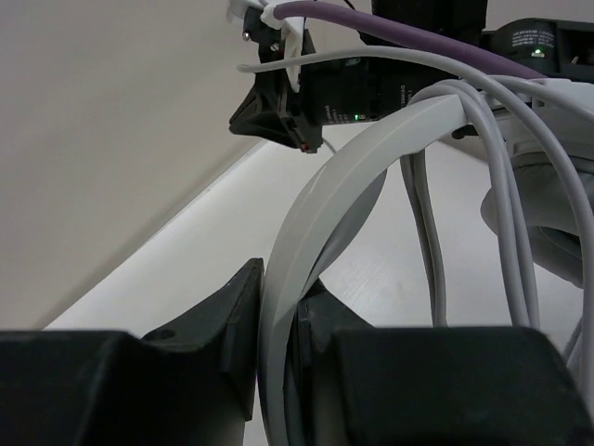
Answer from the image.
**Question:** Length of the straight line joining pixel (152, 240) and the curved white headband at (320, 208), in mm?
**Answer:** Roughly 715 millimeters

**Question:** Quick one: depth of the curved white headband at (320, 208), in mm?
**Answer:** Roughly 94 millimeters

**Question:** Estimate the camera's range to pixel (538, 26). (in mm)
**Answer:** Roughly 247 millimeters

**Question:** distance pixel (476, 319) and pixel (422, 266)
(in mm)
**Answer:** Roughly 125 millimeters

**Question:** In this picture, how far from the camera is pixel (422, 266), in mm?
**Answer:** Roughly 666 millimeters

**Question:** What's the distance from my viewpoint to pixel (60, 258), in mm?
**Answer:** Roughly 618 millimeters

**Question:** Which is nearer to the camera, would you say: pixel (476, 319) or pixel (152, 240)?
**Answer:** Pixel (476, 319)

